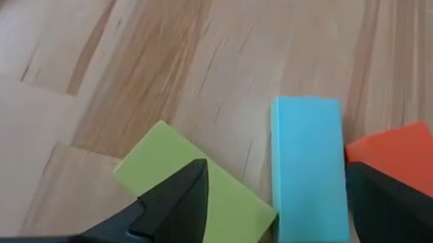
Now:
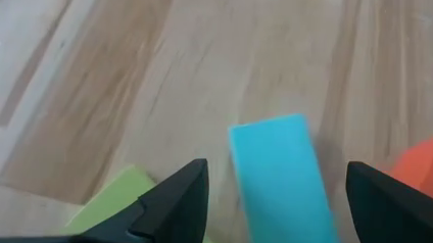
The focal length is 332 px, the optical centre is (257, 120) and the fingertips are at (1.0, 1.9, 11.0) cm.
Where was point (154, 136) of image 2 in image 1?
[205, 108]
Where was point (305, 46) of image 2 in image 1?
[334, 32]
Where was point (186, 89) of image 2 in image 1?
[232, 67]
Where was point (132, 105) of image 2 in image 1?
[185, 80]
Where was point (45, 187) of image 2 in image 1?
[114, 148]
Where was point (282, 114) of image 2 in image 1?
[314, 91]
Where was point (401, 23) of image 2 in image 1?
[415, 15]
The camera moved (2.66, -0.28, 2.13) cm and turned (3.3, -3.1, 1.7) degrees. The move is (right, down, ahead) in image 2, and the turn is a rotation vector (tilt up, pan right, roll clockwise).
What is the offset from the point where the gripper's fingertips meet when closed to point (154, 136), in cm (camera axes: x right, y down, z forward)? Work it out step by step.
Same point in image 1: (205, 108)
Lens distortion: small
Corrected for the turn = (205, 108) rotated by (-3.3, 3.1, -1.7) degrees = (223, 128)
Shift in x = 223 - 154 = 69 px
Pixels from centre = 223 - 257 = -34 px
Depth = (focal length * move right - pixels from centre * move ahead) / shift = (332 * 2.66 - (-34) * 2.13) / 69 = (883.12 - (-72.42)) / 69 = 955.54 / 69 = 13.8 cm
Right of the camera = (x - centre x) * depth / focal length = (154 - 257) * 13.8 / 332 = -4.3 cm
Down from the camera = (y - centre y) * depth / focal length = (136 - 120) * 13.8 / 332 = 0.7 cm
From the fingertips = (right, down, depth) - fingertips = (-4.3, 0.7, 13.8) - (1.0, 1.9, 11.0) = (-5.3, -1.2, 2.8) cm
Would the fingertips close on that exact spot? no
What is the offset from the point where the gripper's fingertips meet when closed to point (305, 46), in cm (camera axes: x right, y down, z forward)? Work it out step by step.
Same point in image 1: (334, 32)
Lens distortion: small
Corrected for the turn = (334, 32) rotated by (-3.3, 3.1, -1.7) degrees = (350, 49)
Shift in x = 350 - 305 = 45 px
Pixels from centre = 350 - 257 = 93 px
Depth = (focal length * move right - pixels from centre * move ahead) / shift = (332 * 2.66 - 93 * 2.13) / 45 = (883.12 - 198.09) / 45 = 685.03 / 45 = 15.2 cm
Right of the camera = (x - centre x) * depth / focal length = (305 - 257) * 15.2 / 332 = 2.2 cm
Down from the camera = (y - centre y) * depth / focal length = (46 - 120) * 15.2 / 332 = -3.4 cm
From the fingertips = (right, down, depth) - fingertips = (2.2, -3.4, 15.2) - (1.0, 1.9, 11.0) = (1.2, -5.3, 4.2) cm
Would the fingertips close on that exact spot? no
